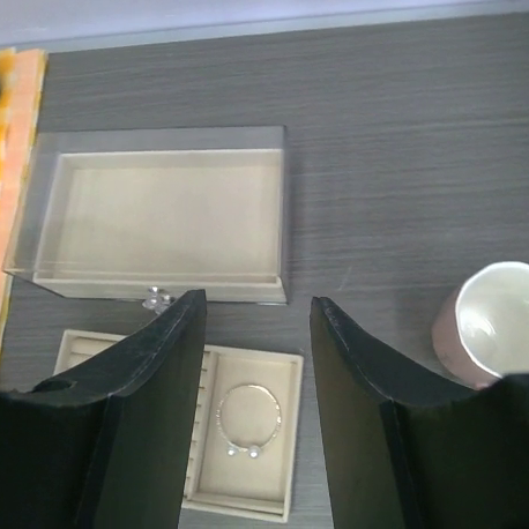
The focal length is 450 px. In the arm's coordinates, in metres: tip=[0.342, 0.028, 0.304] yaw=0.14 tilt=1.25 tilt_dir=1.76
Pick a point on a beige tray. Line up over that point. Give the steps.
Beige tray: pixel (232, 485)
Spot straight below the gripper: (299, 384)
Offset right in the picture ≈ -0.060 m
Offset up in the picture ≈ -0.083 m
Picture right, in the arm's axes = (cos(yaw), sin(yaw)) = (cos(0.14), sin(0.14)) = (0.990, 0.140)
Picture up, in the arm's axes = (-sin(yaw), cos(yaw)) = (-0.140, 0.990)
Move = offset right * picture right + offset up * picture up = -0.060 * (0.990, 0.140) + (-0.083) * (-0.140, 0.990) = (-0.048, -0.091) m
Goal = tip + move = (0.342, 0.028) + (-0.048, -0.091) = (0.294, -0.063) m
Length of the move = sqrt((-0.048)^2 + (-0.091)^2) = 0.103 m
Already lined up (within 0.02 m)? 0.103 >= 0.02, so no
